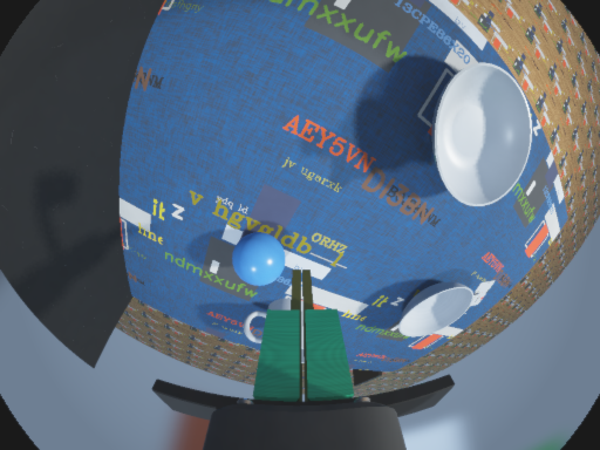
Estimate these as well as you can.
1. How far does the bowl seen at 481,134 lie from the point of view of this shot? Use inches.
Approximately 7.2 inches.
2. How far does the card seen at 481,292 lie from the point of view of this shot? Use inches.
Approximately 13.8 inches.
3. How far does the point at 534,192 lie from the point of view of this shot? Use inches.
Approximately 8.4 inches.
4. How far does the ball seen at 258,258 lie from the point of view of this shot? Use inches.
Approximately 9.0 inches.
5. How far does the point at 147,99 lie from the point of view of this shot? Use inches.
Approximately 7.1 inches.
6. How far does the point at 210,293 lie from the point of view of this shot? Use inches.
Approximately 14.3 inches.
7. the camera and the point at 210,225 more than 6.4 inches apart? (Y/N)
Y
